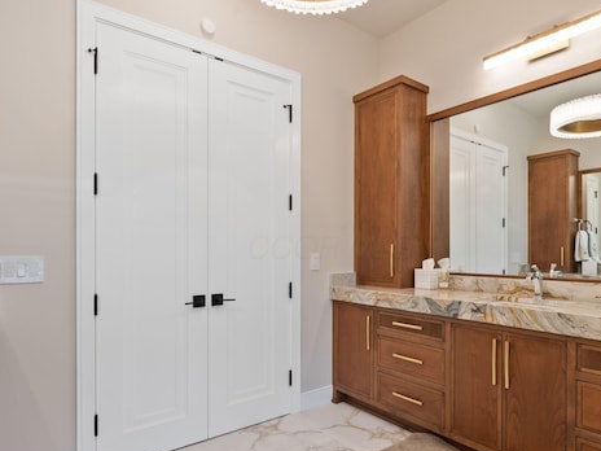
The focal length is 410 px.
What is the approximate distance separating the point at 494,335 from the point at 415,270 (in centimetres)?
97

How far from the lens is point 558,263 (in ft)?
7.78

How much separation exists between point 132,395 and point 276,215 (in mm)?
1396

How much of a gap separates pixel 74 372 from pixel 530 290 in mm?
2622

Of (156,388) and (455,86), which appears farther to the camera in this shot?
(455,86)

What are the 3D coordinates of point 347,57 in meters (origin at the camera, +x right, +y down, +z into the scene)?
(0.39, -1.36, 3.39)

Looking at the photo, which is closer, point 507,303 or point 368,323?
point 507,303

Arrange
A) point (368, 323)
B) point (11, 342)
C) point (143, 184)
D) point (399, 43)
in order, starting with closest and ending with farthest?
point (11, 342), point (143, 184), point (368, 323), point (399, 43)

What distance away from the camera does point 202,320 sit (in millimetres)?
2548

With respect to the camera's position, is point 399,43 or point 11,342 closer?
point 11,342

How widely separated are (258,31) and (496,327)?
2.42 meters

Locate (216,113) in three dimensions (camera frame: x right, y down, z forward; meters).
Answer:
(-0.52, -0.70, 2.66)

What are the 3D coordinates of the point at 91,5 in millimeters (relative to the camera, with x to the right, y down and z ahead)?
(-1072, -1128, 2262)

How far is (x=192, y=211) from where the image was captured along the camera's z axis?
8.31ft

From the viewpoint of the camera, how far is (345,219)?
3283 millimetres

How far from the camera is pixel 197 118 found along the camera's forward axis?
2.58 meters

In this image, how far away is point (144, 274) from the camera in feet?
7.75

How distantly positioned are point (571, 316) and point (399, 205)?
145 cm

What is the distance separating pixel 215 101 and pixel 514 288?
7.41 feet

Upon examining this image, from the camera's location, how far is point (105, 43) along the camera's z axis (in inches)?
90.8

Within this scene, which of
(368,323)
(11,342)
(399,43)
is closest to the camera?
(11,342)

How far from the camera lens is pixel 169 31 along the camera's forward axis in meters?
2.50

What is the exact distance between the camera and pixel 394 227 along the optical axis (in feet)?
9.87
